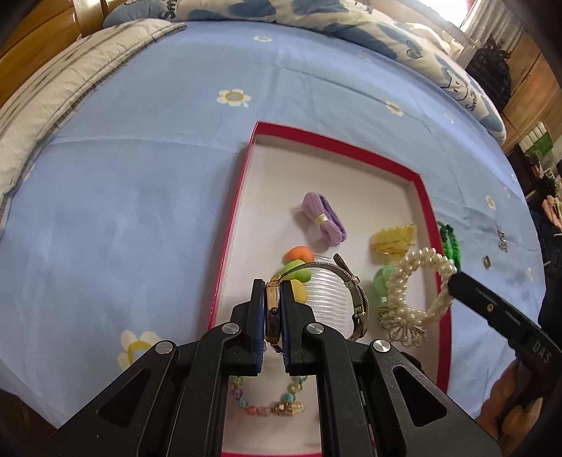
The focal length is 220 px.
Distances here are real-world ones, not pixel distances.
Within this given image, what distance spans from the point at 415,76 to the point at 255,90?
696 mm

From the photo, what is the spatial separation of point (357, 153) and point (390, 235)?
0.342 feet

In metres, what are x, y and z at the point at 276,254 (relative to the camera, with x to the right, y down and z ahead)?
(0.004, 0.018, 0.172)

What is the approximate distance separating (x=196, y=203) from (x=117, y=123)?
178 millimetres

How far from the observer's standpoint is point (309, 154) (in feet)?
0.74

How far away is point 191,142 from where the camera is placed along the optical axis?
0.21 m

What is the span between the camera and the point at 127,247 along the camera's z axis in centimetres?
14.9

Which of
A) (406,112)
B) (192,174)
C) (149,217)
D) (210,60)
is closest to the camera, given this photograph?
(149,217)

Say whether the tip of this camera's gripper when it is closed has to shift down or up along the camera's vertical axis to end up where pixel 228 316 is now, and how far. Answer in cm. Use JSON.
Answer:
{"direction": "down", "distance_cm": 2.5}

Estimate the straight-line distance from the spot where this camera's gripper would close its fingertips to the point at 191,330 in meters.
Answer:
0.07

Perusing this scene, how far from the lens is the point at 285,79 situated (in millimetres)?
295

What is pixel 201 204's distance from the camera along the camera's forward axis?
0.18 m

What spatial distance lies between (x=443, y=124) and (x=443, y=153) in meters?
0.18

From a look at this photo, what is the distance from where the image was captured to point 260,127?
8.16 inches

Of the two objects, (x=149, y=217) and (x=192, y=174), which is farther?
(x=192, y=174)

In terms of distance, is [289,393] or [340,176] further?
[340,176]

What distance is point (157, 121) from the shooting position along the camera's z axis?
0.695 ft

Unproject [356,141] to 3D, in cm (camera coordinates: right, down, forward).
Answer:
(11.5, -12.1, 26.0)

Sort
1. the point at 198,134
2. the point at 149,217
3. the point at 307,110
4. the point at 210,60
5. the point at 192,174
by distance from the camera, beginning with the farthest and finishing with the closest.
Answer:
the point at 210,60 → the point at 307,110 → the point at 198,134 → the point at 192,174 → the point at 149,217

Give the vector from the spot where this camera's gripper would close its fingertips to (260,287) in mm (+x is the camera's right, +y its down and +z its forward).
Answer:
(-6, -6, -21)

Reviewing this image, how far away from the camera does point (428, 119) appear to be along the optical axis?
1.212 ft

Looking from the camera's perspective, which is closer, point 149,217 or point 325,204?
point 149,217

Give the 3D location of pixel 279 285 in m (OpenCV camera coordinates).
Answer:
(0.004, 0.028, 0.112)

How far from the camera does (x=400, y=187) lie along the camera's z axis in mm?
240

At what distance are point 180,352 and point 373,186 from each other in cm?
24.2

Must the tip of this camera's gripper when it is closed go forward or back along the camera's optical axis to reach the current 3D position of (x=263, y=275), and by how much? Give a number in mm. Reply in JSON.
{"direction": "forward", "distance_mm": 32}

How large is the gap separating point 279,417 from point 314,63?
54.6 cm
